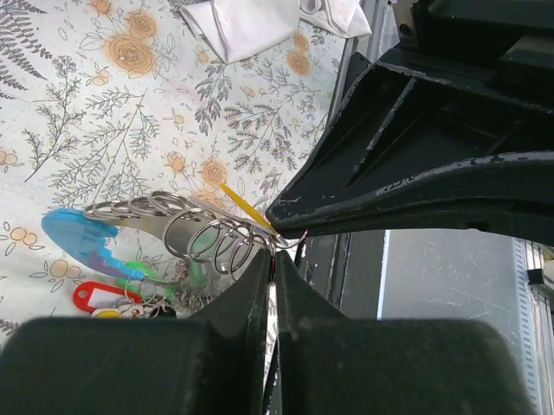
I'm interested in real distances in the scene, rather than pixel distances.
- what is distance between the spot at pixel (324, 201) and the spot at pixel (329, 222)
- Straight line: 0.8 cm.
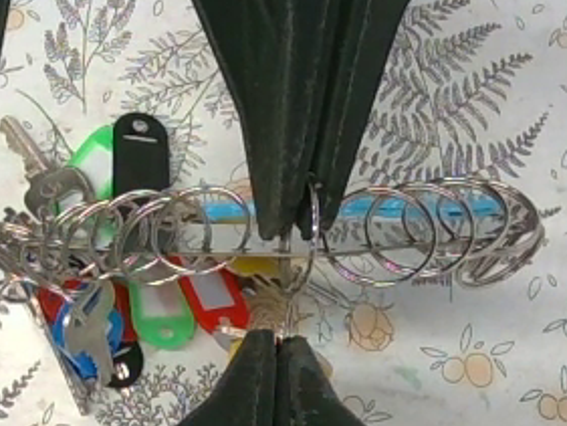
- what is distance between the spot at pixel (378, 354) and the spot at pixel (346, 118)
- Straight line: 16.5 cm.
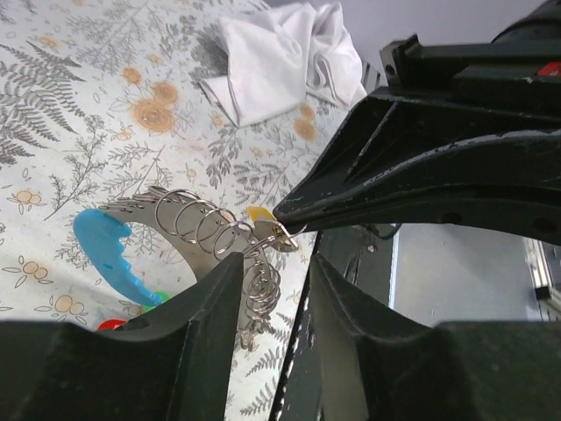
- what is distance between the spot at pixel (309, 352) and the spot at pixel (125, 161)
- Straight line: 26.5 cm.
